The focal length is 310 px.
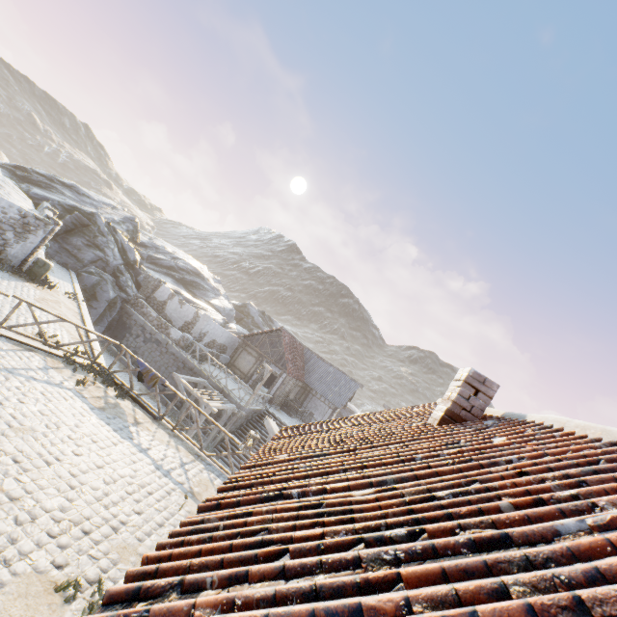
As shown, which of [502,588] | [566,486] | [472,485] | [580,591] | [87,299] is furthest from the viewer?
[87,299]

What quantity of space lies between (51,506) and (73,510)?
384mm

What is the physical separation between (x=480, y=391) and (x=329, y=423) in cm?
360

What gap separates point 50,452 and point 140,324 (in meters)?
19.4

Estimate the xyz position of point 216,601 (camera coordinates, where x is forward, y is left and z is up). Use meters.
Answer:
(1.67, 0.50, -1.58)

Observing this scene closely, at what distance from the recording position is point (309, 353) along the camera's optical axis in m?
33.7

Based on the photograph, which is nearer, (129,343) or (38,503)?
(38,503)

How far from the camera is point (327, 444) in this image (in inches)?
202

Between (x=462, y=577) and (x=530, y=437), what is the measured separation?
8.82ft

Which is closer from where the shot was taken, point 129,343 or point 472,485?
point 472,485

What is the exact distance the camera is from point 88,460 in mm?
7227

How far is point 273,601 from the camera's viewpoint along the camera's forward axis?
1.62m

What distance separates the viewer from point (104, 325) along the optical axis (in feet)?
77.1

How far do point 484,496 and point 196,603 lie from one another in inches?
79.7

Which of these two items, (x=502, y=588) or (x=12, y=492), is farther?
(x=12, y=492)

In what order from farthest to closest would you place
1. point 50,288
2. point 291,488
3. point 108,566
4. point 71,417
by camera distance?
point 50,288, point 71,417, point 108,566, point 291,488

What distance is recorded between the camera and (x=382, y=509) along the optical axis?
2.42 m

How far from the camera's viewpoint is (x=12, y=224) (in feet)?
46.6

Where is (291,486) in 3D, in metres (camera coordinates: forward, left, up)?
(3.29, 0.18, -1.89)

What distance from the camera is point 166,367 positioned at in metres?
22.5

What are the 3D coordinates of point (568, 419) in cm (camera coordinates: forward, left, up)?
(375, -316, -135)

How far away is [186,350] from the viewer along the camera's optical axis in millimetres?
23078

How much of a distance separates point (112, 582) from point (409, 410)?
21.5 feet
